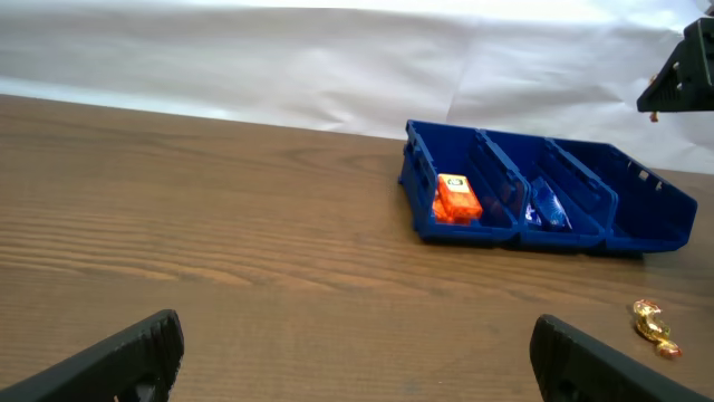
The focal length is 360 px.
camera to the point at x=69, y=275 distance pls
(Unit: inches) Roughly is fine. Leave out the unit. 12
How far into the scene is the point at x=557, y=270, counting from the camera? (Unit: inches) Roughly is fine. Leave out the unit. 16
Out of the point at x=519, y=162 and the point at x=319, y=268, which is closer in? point at x=319, y=268
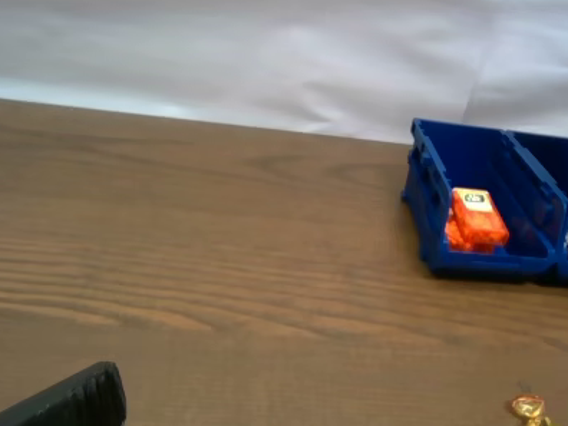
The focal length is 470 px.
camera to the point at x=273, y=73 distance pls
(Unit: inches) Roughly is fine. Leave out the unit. 24
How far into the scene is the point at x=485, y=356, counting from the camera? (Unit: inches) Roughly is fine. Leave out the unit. 13
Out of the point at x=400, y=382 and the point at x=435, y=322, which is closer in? point at x=400, y=382
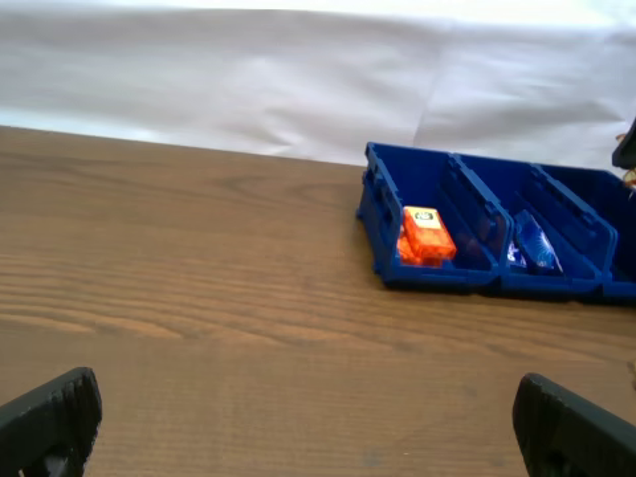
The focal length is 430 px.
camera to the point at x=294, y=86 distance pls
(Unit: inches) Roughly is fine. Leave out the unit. 23
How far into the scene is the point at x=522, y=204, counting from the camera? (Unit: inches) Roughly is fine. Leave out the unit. 20
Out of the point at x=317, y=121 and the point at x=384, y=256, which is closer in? point at x=384, y=256
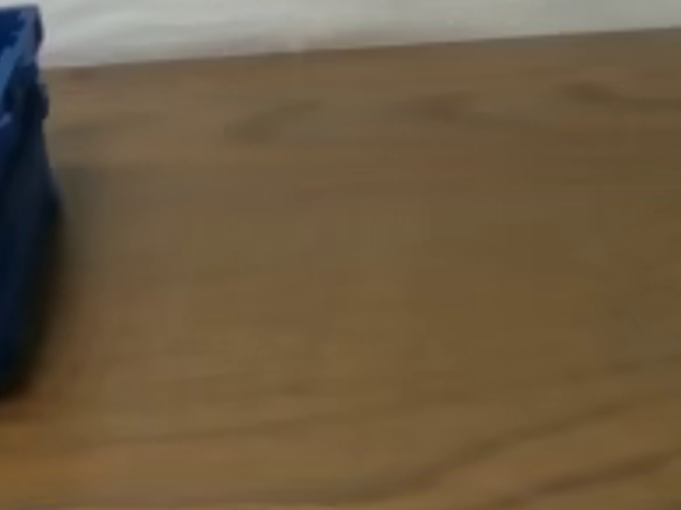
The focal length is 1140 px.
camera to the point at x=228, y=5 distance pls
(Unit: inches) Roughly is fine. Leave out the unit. 23
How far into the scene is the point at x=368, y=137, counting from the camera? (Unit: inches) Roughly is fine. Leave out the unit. 20
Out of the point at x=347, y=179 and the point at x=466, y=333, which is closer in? point at x=466, y=333
